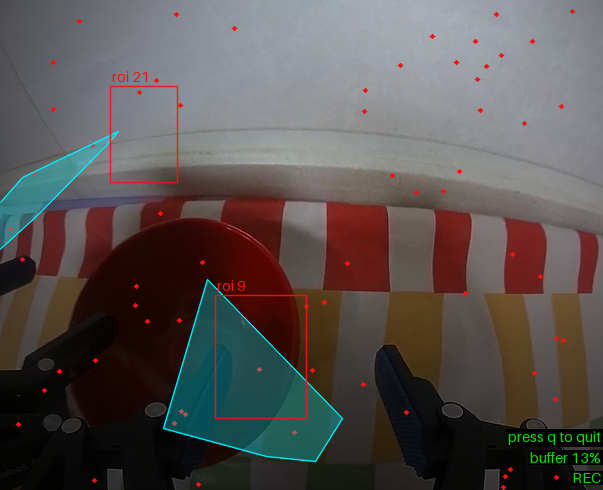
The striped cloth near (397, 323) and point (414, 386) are 10 centimetres apart.
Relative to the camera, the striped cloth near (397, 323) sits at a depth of 18 centimetres.
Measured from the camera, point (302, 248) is 20 centimetres away.
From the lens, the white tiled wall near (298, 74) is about 16 centimetres away.
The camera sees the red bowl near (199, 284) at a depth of 16 centimetres.
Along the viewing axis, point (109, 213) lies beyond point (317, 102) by 4 centimetres.
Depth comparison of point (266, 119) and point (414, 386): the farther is point (266, 119).
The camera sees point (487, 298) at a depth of 18 centimetres.
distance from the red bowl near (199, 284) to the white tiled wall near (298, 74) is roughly 13 centimetres
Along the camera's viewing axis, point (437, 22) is 12 centimetres out.
